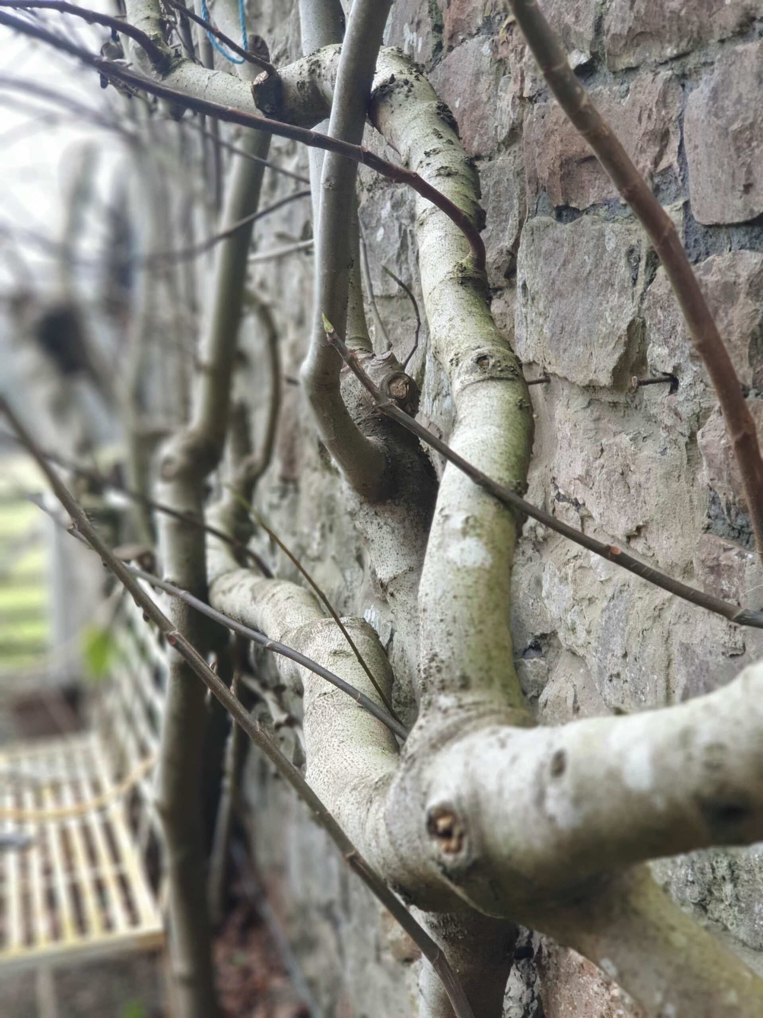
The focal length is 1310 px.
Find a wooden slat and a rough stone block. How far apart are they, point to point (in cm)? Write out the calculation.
Wooden slat: at (78, 845), depth ≈ 232.9 cm
Rough stone block: at (579, 297), depth ≈ 106.6 cm
Offset in the image plane ≈ 104.3 cm
Depth offset = 232.9 - 106.6 = 126.3 cm
Total distance = sqrt(offset in the image plane^2 + depth offset^2) = sqrt(104.3^2 + 126.3^2) = 163.8 cm
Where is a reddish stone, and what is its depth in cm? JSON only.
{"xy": [576, 157], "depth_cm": 106.1}
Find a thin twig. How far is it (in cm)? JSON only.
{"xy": [243, 630], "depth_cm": 109.7}
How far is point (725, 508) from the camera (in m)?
0.96
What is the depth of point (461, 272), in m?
1.12
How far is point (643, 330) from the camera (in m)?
1.01
